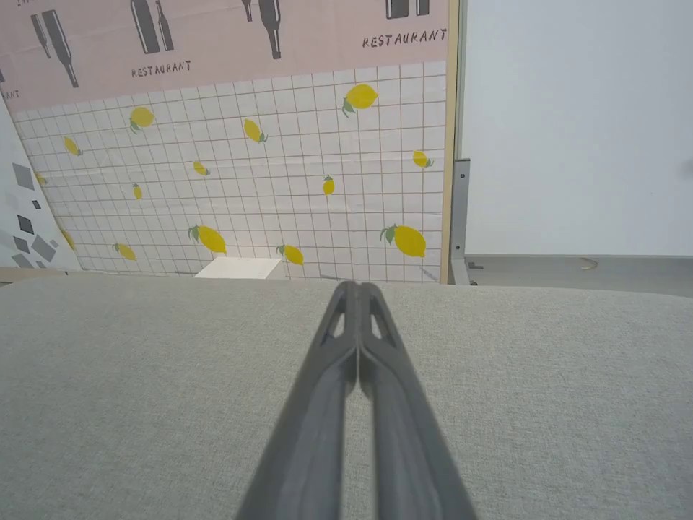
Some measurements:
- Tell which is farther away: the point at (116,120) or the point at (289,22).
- The point at (116,120).
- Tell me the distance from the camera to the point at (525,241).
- 104.6 centimetres.
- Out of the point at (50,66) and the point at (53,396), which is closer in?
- The point at (53,396).
